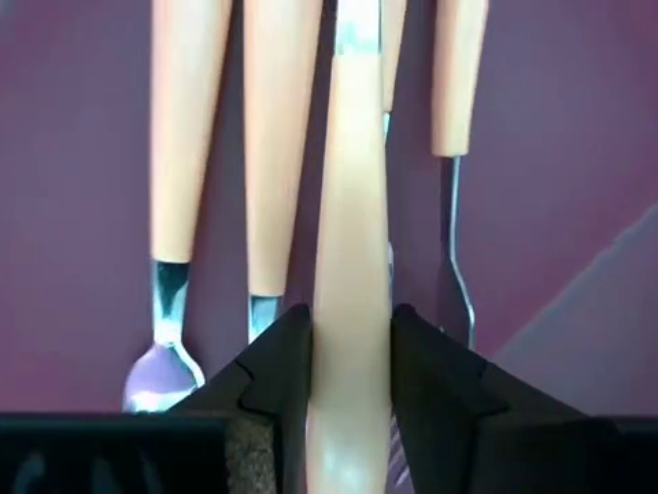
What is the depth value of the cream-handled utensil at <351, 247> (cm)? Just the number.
9.4
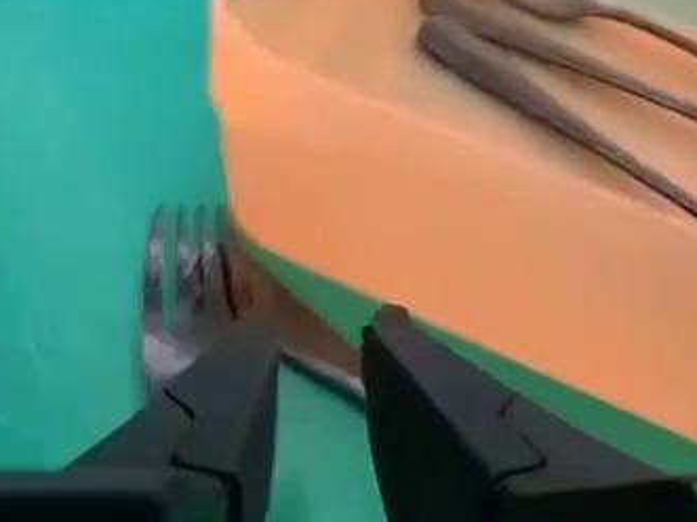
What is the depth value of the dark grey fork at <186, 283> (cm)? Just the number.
16.8
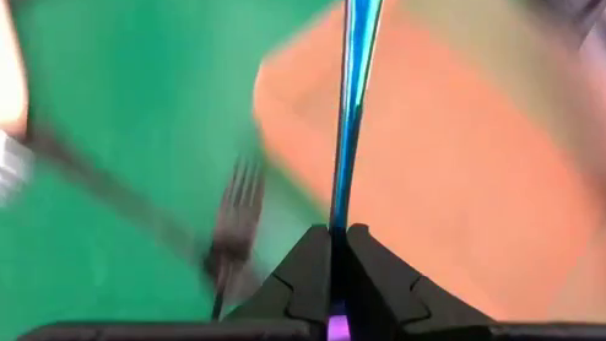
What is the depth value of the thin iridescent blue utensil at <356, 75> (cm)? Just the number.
9.0
